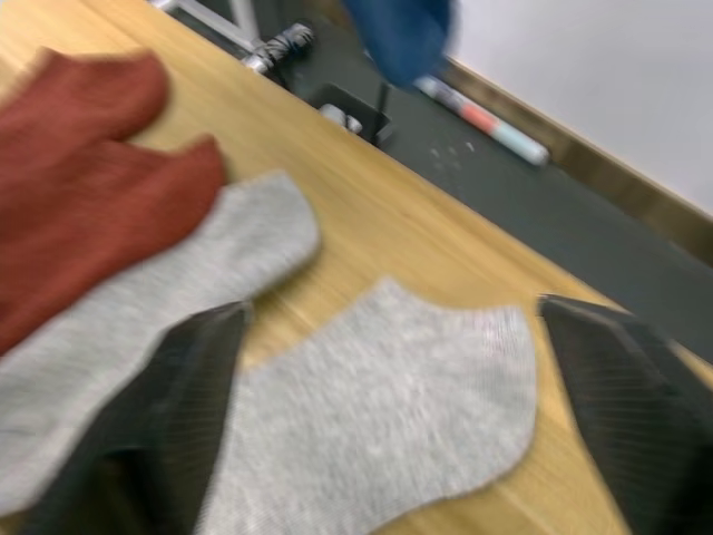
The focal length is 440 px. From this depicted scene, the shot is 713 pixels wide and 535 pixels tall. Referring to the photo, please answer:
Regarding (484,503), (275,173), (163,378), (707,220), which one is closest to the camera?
(163,378)

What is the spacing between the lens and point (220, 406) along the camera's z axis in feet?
0.266

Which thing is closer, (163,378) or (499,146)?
(163,378)

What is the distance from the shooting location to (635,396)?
0.226 feet

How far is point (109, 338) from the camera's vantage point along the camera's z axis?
188mm

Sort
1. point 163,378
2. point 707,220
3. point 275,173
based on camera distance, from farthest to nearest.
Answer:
point 707,220 → point 275,173 → point 163,378

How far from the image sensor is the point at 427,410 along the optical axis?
168mm

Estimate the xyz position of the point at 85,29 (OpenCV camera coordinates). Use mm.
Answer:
(-201, -173, 315)

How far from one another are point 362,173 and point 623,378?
18.2cm

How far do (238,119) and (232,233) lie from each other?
9.3cm

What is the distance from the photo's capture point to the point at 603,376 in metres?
0.077

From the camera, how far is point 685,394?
6.2 cm

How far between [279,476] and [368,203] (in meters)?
0.133

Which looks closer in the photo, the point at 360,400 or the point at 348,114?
the point at 360,400

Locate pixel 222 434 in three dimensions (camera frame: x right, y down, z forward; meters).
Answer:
(-0.026, 0.032, 0.081)

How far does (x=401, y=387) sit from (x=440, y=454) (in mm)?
28

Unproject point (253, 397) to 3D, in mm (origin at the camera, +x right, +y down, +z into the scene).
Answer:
(-42, 53, 174)

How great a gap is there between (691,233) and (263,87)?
97.0cm

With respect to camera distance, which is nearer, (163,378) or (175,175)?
(163,378)

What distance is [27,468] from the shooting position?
6.61 inches

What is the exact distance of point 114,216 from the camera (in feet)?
0.725

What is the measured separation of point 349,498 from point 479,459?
0.050 metres

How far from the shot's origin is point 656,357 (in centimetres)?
6.9
